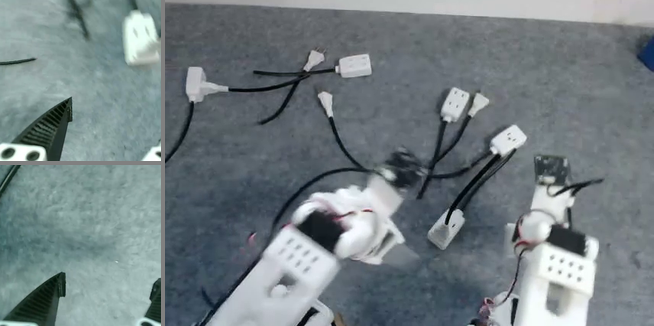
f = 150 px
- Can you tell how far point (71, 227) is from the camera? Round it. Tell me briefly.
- 14 cm.
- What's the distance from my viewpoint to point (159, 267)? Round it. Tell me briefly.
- 15 cm.
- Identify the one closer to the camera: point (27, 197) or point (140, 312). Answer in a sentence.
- Point (27, 197) sits closer.
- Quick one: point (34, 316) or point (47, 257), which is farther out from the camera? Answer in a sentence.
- Point (47, 257) is more distant.
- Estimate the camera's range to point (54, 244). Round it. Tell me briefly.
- Maybe 14 cm.
